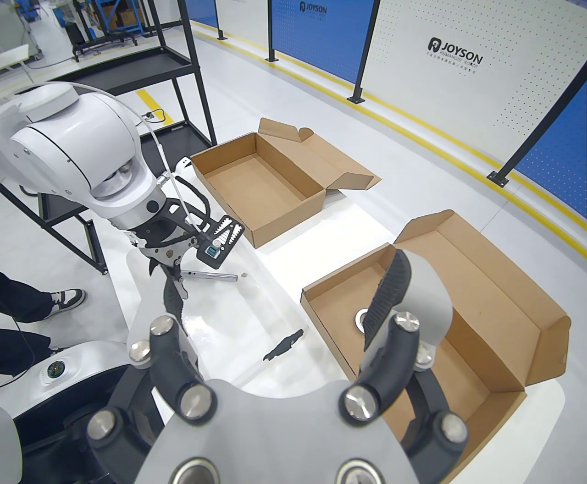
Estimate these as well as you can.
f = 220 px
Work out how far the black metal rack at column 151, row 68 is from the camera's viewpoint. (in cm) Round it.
78 centimetres
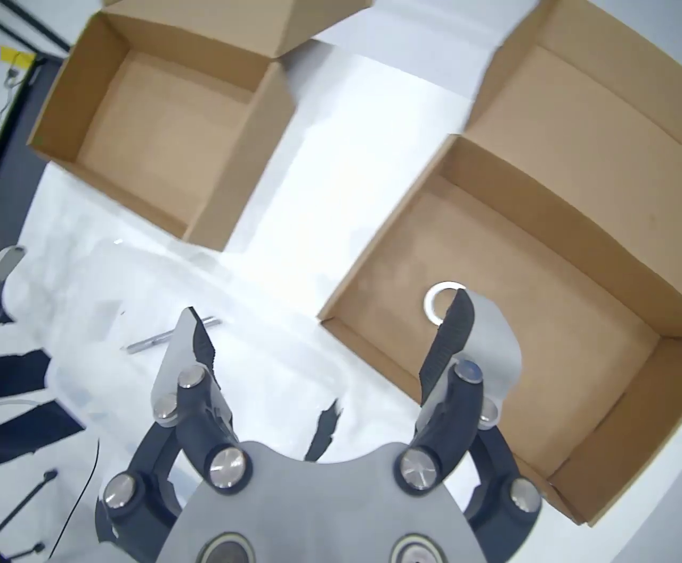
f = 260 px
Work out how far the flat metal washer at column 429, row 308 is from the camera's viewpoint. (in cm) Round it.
28 centimetres
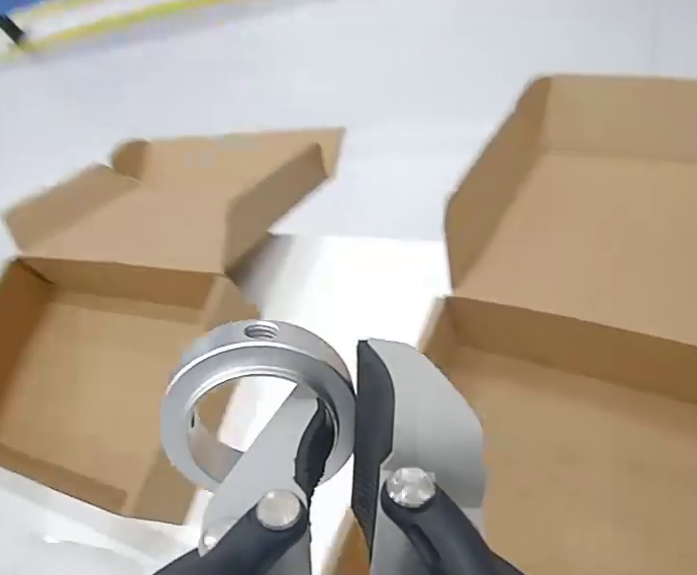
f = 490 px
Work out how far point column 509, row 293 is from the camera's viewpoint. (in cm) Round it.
32 centimetres
